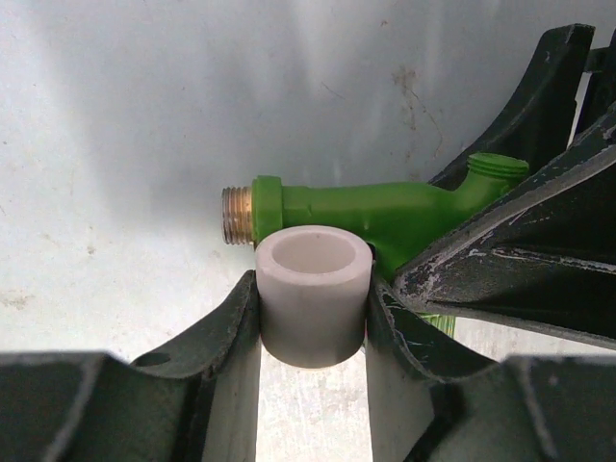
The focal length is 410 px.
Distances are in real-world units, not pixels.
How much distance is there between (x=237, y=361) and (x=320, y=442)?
0.466ft

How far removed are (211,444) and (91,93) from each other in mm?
122

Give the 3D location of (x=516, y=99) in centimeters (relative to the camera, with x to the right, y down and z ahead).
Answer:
(8.9, -5.6, 17.3)

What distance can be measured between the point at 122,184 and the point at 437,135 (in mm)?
130

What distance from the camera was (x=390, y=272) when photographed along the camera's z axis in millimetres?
149

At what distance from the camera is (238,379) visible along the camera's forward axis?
0.282 feet

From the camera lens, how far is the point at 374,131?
0.172 m

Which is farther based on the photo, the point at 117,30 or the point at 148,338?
the point at 148,338

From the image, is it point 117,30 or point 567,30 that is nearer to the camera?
point 117,30

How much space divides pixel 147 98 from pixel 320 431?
0.166 metres

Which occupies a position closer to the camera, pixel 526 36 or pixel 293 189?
pixel 293 189

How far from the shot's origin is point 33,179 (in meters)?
0.140

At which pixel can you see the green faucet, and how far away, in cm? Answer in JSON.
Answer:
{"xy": [366, 206], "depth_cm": 14.1}

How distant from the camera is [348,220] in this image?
140 mm

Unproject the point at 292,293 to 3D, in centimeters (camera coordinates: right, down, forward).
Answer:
(-0.4, 1.6, 10.9)

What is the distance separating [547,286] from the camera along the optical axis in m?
0.128

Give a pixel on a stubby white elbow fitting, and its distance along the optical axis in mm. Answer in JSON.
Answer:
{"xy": [313, 294], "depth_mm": 108}

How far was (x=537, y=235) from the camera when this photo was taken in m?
0.123

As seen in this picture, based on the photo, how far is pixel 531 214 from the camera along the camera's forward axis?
12.0 centimetres
